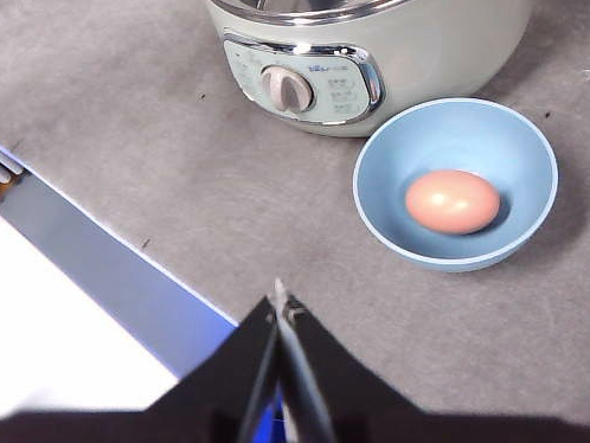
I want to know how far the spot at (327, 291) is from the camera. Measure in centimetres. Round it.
The spot at (327, 291) sits about 38cm away.
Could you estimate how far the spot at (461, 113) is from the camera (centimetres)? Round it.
36cm, roughly.
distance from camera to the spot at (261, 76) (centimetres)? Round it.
The depth is 37cm.
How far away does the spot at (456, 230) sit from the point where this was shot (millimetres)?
Looks like 352mm.
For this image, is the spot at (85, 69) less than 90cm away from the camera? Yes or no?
yes
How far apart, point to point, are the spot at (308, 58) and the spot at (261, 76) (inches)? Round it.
My estimate is 2in.
